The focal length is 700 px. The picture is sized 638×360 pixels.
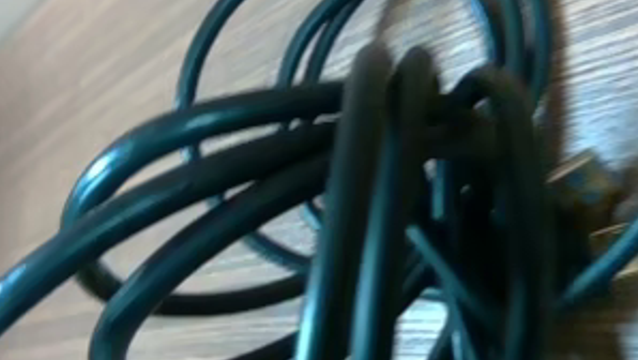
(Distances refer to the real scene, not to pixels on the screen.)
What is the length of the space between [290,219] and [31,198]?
0.32 m

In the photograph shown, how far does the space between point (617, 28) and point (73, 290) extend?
358mm

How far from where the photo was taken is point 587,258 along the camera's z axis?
155 millimetres

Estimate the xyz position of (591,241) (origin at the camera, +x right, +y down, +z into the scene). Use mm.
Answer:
(64, 14, 157)

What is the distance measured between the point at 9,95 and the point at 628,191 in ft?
1.80

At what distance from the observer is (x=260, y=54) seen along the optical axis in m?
0.29

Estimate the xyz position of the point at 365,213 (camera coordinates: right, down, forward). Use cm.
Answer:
(0.7, 0.4, 9.5)

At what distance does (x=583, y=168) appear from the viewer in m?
0.16

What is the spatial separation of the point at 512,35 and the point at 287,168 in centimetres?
9.3

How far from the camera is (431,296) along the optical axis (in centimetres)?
19.1

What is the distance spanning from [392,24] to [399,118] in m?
0.13

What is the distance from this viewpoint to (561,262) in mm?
157

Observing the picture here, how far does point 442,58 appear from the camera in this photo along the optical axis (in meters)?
0.20

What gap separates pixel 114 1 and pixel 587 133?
1.111ft

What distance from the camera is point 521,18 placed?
7.01 inches

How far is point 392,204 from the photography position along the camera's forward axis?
0.317 ft

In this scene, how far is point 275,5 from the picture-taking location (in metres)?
0.28

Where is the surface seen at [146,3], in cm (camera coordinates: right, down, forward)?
(-9.2, -9.7, 38.9)
